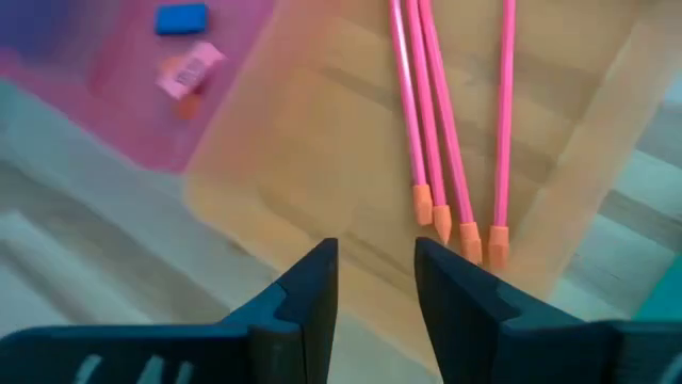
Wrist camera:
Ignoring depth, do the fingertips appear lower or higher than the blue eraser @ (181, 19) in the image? In the image, the fingertips appear lower than the blue eraser @ (181, 19).
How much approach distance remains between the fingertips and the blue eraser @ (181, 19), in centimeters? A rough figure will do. Roughly 21 cm.
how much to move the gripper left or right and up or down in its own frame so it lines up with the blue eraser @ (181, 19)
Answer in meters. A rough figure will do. Go 0.14 m left and 0.09 m up.
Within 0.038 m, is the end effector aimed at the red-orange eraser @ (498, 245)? no
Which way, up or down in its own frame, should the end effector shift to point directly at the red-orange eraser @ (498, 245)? Move down.
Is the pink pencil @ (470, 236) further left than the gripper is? no
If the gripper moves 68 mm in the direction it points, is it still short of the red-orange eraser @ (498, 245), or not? yes
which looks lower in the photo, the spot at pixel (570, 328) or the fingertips In the photo, the spot at pixel (570, 328) appears lower than the fingertips.
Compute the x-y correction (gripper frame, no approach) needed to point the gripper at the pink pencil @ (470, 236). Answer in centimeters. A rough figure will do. Move 7 cm right and 4 cm down.
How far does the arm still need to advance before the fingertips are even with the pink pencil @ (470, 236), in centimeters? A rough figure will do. About 9 cm, forward only.
